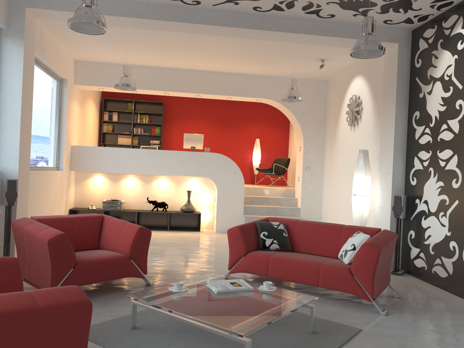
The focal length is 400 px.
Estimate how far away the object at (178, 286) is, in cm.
339.8
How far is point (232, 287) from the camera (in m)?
3.544
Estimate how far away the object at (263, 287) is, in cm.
354.0
